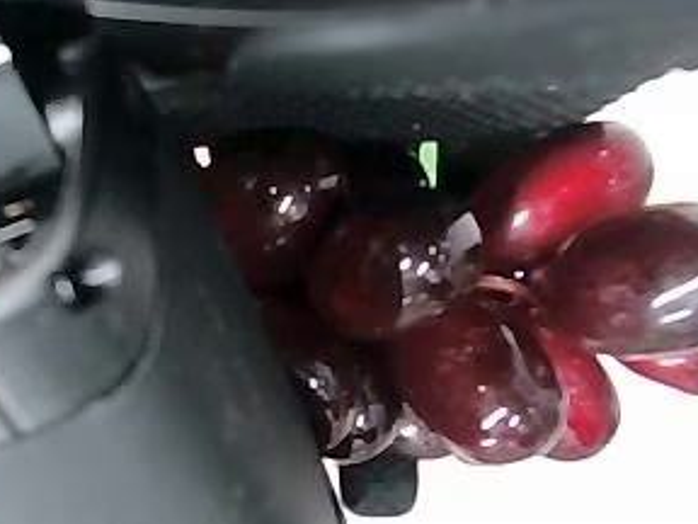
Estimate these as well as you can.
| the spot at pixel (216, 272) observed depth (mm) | 65 |
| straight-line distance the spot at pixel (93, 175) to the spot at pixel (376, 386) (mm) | 56 |
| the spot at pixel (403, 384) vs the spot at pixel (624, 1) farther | spot at pixel (403, 384) |
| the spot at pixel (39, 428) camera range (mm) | 52 |
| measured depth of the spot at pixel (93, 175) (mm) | 53 |
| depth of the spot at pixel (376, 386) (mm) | 99 |
